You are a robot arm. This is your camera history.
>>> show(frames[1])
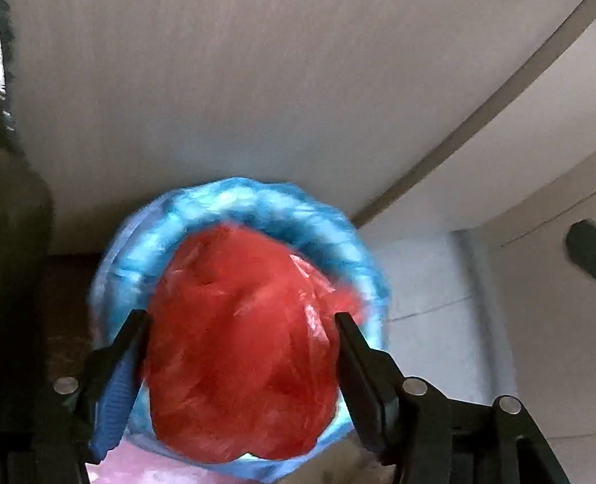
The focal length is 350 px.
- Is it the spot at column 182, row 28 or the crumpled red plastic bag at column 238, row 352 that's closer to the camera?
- The crumpled red plastic bag at column 238, row 352
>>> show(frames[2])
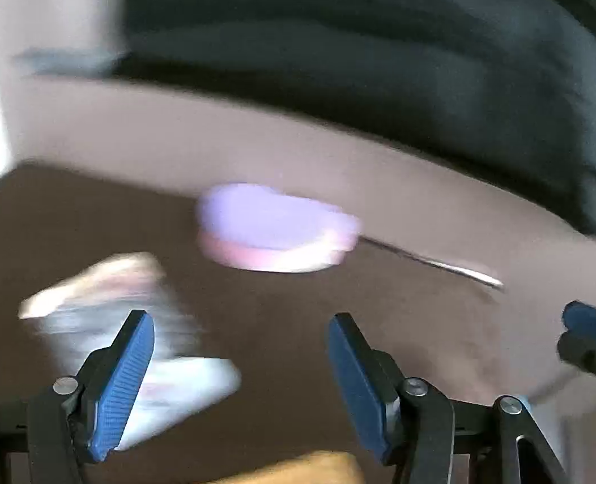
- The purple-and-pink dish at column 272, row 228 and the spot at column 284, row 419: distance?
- About 14 centimeters
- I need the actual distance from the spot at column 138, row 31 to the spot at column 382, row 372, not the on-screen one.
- About 25 centimeters
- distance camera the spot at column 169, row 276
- About 23 centimeters
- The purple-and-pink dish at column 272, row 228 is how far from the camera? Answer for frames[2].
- About 26 centimeters
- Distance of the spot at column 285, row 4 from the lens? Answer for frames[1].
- About 14 centimeters
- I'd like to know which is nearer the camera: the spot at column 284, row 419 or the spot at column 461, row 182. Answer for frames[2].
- The spot at column 284, row 419
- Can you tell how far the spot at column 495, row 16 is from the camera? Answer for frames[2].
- About 16 centimeters
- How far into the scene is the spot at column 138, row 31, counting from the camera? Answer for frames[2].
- About 19 centimeters
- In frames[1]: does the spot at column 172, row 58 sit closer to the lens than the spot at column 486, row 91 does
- Yes
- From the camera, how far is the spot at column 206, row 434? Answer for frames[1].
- About 9 centimeters
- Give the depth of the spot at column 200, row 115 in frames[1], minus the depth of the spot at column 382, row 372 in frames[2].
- 12 centimeters
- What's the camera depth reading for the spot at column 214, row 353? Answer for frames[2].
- About 20 centimeters
